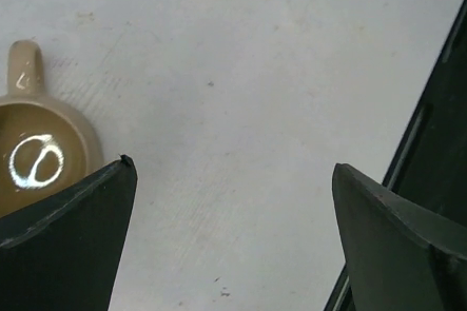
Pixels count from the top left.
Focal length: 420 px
If a curtain were drawn across the photo starting from the left edge, would the handle be hidden before the centre is? yes
If objects were handed over in order from the top of the image to the bottom, which of the cream mug or the handle would be handed over last? the cream mug
If the robot must leave behind whichever item appears nearer the bottom of the photo, which of the cream mug or the handle does it take? the handle
